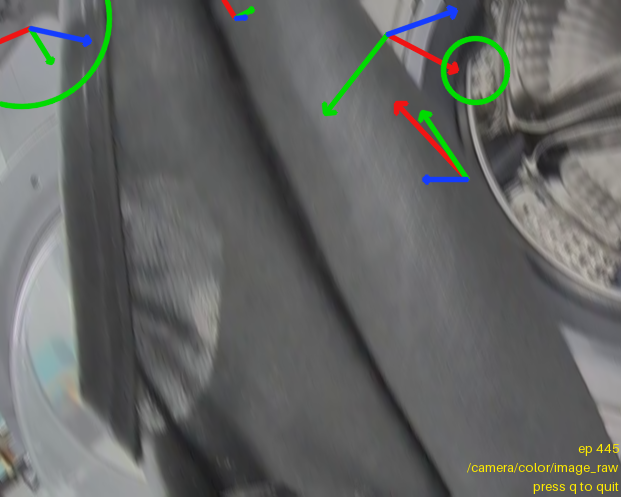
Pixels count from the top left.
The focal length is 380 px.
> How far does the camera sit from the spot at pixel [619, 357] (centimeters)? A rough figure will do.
20 centimetres
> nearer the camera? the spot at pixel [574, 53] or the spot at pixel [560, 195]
The spot at pixel [574, 53]
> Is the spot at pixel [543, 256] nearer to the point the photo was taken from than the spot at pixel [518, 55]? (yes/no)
Yes
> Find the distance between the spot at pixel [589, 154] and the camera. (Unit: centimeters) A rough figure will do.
42 centimetres
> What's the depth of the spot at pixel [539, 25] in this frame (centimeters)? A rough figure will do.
39 centimetres
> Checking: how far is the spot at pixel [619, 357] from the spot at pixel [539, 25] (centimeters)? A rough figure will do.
42 centimetres
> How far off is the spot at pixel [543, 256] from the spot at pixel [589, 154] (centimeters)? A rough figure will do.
24 centimetres
